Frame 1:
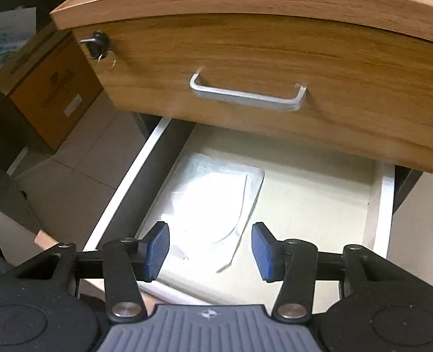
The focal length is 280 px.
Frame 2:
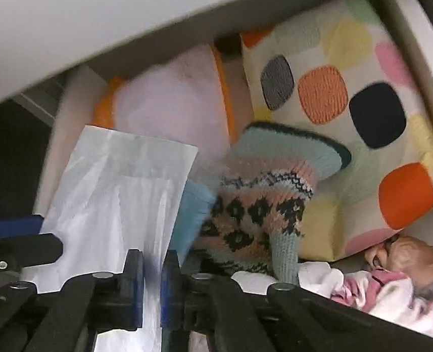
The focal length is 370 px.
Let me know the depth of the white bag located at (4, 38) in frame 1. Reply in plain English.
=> The scene depth at the white bag located at (4, 38) in frame 1 is 0.886 m.
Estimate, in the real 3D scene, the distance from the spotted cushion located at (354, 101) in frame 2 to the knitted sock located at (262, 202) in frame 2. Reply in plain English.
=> From the spotted cushion located at (354, 101) in frame 2 to the knitted sock located at (262, 202) in frame 2 it is 0.098 m.
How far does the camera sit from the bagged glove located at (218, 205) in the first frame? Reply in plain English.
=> The camera sees the bagged glove located at (218, 205) in the first frame at a depth of 0.427 m.
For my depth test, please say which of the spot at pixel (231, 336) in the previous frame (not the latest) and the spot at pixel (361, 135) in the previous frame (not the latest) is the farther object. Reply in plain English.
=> In terms of distance to the camera, between the spot at pixel (231, 336) in the previous frame (not the latest) and the spot at pixel (361, 135) in the previous frame (not the latest) the larger belongs to the spot at pixel (361, 135) in the previous frame (not the latest).
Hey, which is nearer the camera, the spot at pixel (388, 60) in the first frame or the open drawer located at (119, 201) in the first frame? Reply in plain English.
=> Looking at the spot at pixel (388, 60) in the first frame and the open drawer located at (119, 201) in the first frame, the camera sits closer to the spot at pixel (388, 60) in the first frame.
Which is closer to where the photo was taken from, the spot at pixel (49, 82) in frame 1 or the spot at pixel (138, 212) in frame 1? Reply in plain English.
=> Between the spot at pixel (138, 212) in frame 1 and the spot at pixel (49, 82) in frame 1, the nearer to the camera turns out to be the spot at pixel (138, 212) in frame 1.
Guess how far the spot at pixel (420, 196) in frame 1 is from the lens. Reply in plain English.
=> The range from the camera to the spot at pixel (420, 196) in frame 1 is 0.647 m.
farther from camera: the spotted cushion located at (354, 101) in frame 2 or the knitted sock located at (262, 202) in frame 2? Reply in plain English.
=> Of the spotted cushion located at (354, 101) in frame 2 and the knitted sock located at (262, 202) in frame 2, the one with the larger depth is the spotted cushion.
